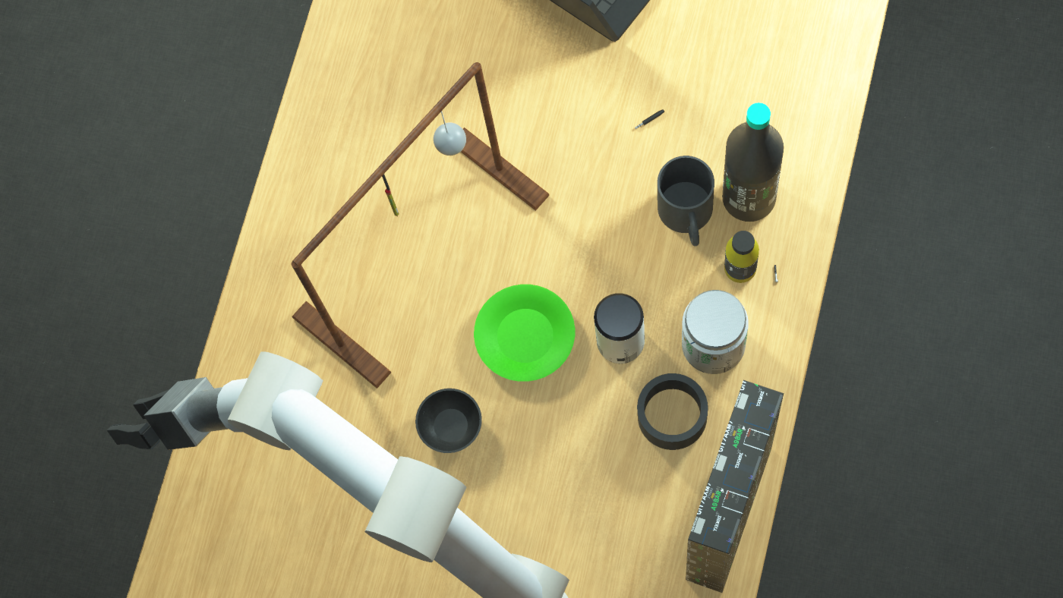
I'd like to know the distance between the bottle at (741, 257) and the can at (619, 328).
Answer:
approx. 0.6 ft
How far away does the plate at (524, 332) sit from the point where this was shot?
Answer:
approx. 9.0 ft
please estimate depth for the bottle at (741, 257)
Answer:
approx. 8.7 ft
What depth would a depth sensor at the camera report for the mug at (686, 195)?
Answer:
approx. 9.2 ft
